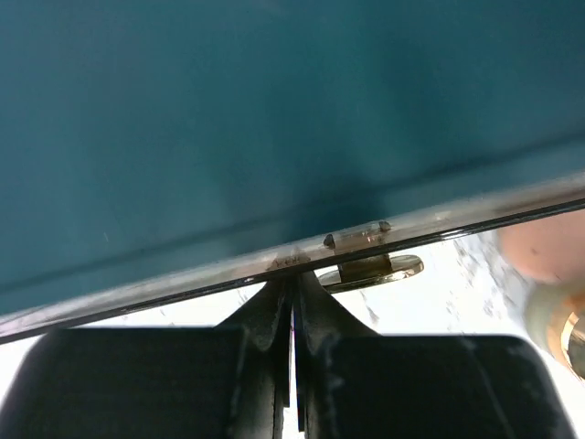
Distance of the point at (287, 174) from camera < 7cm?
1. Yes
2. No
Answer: 2. No
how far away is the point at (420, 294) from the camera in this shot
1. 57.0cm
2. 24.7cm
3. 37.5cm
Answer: 2. 24.7cm
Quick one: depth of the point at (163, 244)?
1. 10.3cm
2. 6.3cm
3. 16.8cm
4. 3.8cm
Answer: 1. 10.3cm
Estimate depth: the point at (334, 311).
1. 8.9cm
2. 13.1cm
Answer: 1. 8.9cm
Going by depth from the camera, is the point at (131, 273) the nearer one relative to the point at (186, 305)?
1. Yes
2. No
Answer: 1. Yes
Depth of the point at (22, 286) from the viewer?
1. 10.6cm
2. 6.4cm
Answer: 1. 10.6cm
